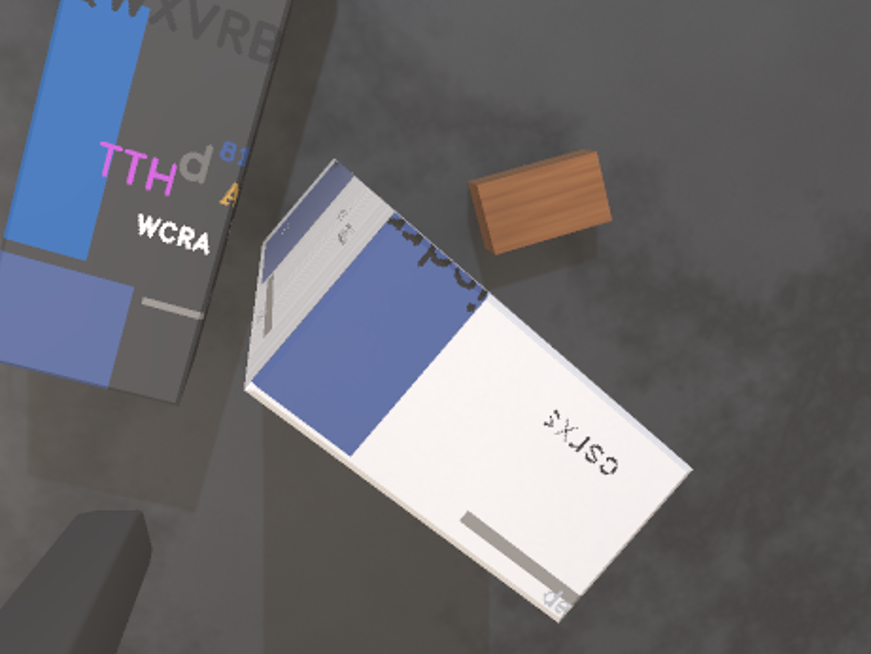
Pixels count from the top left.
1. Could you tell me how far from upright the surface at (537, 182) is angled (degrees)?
90 degrees
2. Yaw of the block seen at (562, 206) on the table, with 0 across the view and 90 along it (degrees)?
15 degrees
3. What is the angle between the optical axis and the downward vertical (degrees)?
14 degrees
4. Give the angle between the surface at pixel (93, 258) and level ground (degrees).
0 degrees
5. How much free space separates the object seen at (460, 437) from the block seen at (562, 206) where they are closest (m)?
0.008 meters
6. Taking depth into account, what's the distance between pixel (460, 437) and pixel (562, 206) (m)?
0.136 meters
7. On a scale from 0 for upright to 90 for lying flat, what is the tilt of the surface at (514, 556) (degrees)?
90 degrees
